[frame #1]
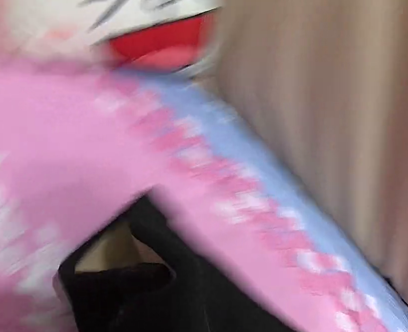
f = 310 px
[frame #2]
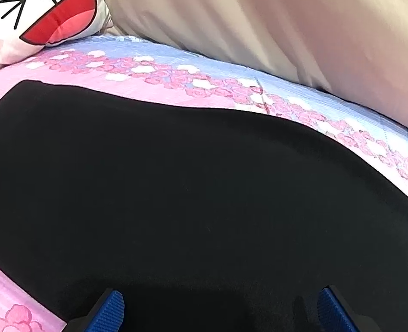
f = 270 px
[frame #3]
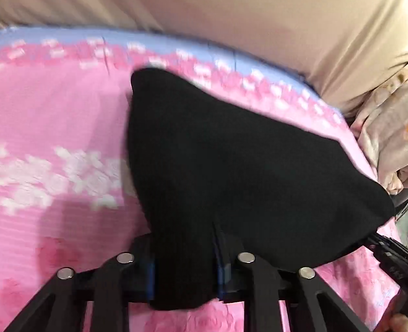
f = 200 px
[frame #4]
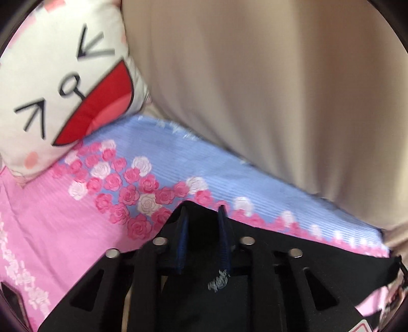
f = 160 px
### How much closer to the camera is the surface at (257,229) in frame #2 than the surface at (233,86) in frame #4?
0.052 m

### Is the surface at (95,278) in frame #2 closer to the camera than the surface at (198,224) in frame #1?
yes

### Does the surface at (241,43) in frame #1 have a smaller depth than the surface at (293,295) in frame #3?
no

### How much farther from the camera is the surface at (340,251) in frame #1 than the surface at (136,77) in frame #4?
0.209 m

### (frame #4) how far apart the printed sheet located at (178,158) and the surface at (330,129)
around 0.270 m

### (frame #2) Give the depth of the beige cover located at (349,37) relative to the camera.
around 0.343 m

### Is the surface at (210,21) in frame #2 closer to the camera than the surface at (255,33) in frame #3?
no

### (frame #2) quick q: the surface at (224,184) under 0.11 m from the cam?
no

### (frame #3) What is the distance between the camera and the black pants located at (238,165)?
around 0.185 m

